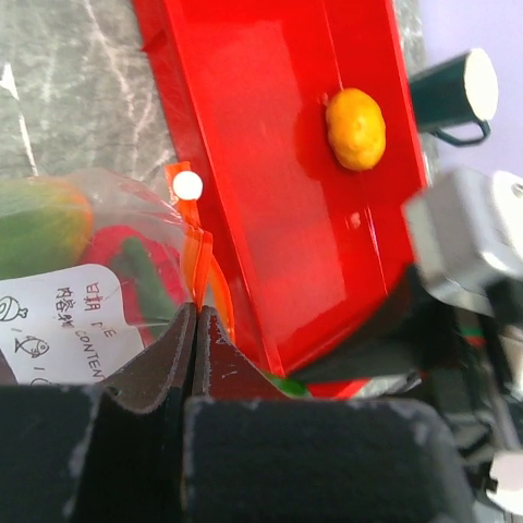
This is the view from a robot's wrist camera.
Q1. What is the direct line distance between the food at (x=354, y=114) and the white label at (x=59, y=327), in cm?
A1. ~40.5 cm.

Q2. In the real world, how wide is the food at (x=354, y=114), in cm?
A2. ~6.4 cm.

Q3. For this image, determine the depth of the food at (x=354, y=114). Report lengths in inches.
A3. ~18.4 in.

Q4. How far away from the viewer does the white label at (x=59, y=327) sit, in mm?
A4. ~184 mm.

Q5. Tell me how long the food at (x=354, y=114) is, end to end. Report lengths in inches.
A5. ~3.6 in.

